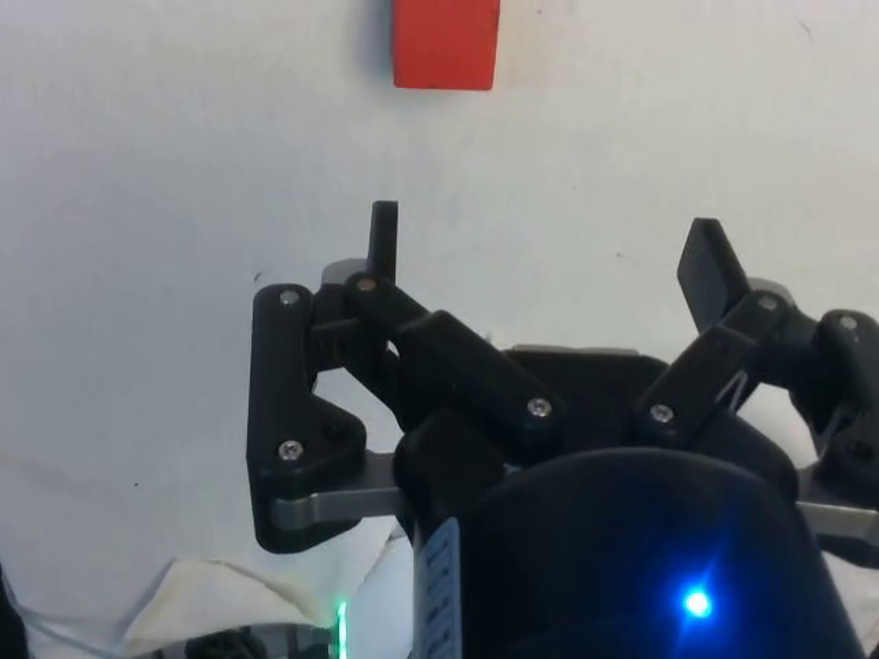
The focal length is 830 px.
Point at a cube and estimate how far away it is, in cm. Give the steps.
Pixel: (445, 41)
Opposite edges: (389, 45), (496, 45)
Span in pixels = 496 - 389 = 107 px
Physical span ~ 5.0 cm
Distance = focal length * physical span / span in pixels = 830 * 5.0 / 107 = 38.8 cm
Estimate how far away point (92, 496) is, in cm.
62.8
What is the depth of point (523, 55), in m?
0.45
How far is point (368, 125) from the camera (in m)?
0.47
